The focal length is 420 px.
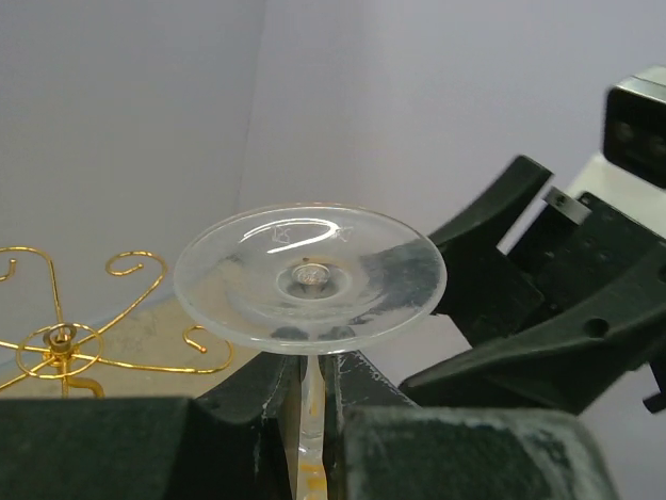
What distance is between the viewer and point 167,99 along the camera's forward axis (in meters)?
0.683

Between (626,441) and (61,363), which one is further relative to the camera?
(626,441)

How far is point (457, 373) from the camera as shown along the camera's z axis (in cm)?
15.8

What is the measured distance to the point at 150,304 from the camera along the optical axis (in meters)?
0.838

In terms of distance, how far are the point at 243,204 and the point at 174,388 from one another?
41.8 cm

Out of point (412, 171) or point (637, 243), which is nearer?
point (637, 243)

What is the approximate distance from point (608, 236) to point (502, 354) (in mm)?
81

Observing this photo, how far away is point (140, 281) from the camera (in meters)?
0.824

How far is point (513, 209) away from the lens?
214 millimetres

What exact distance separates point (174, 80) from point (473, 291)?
63.1cm

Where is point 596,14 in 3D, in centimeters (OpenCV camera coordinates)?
(32.1, -28.7, 49.8)

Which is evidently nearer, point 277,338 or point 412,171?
point 277,338

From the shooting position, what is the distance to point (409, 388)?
15.9 centimetres

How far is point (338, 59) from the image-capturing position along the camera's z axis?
0.699 meters

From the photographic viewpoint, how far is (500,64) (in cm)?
56.8

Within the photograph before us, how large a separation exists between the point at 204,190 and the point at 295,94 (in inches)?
10.48

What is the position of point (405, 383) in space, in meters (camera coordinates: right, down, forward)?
(0.028, 0.052, 0.161)

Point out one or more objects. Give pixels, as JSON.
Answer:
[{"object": "stem", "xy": [310, 396]}]
